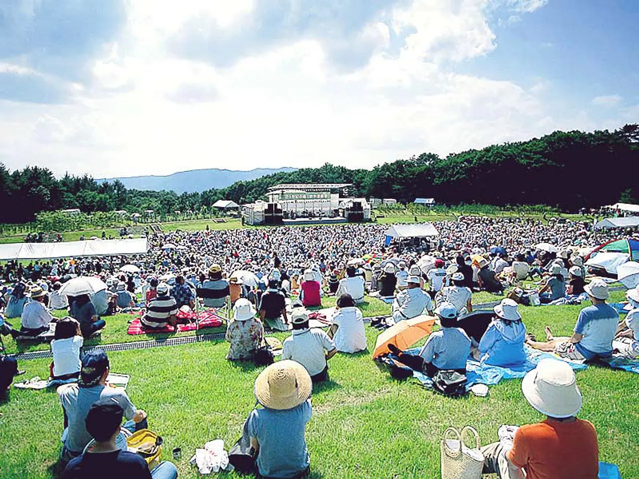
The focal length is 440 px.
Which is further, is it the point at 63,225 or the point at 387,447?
the point at 63,225

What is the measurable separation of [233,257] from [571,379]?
23110mm

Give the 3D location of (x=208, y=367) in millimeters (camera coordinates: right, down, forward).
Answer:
(-1508, 1746, 5945)

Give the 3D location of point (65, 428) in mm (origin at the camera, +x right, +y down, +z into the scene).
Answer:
(-2224, 1657, 3812)

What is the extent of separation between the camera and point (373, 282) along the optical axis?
44.2 feet

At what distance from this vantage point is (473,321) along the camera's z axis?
20.8ft

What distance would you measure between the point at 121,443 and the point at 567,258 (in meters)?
15.1

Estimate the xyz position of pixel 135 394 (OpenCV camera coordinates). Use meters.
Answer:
(-2.15, 1.82, 5.11)

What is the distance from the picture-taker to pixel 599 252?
16.5 meters

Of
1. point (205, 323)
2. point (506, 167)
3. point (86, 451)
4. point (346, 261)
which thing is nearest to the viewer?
point (86, 451)

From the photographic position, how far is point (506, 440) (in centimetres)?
325

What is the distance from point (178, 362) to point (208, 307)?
282cm

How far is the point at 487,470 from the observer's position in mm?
3295

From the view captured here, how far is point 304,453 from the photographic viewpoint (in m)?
3.39

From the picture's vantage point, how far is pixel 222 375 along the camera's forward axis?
5609 mm

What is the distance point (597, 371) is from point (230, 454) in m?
4.54

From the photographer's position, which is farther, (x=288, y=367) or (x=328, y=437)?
(x=328, y=437)

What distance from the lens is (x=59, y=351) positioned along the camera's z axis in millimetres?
4781

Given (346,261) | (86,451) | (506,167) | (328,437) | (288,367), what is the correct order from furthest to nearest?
(506,167)
(346,261)
(328,437)
(288,367)
(86,451)

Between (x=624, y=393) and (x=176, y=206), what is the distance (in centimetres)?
7552

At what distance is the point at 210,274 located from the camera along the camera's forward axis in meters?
8.93

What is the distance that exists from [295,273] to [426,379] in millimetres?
10702

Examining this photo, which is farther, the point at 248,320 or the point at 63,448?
the point at 248,320
